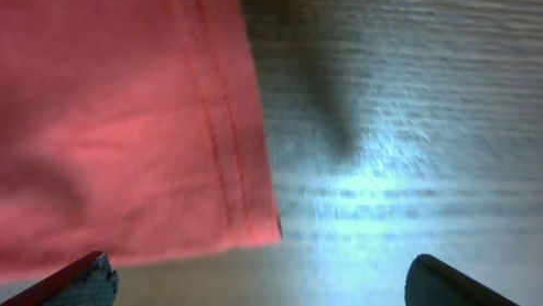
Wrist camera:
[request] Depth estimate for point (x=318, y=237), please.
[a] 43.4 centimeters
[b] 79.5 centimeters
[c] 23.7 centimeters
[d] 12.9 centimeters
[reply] [d]
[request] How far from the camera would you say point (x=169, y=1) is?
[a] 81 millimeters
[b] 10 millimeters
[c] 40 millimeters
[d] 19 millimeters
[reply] [a]
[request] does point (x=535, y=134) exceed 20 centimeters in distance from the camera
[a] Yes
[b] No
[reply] [b]
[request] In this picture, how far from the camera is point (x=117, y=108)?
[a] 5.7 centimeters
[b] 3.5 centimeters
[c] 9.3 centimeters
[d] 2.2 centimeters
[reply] [c]
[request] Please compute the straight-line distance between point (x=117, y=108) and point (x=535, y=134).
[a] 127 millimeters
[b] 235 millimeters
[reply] [a]
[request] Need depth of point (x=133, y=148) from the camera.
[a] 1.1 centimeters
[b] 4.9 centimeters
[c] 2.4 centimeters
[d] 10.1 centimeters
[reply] [d]
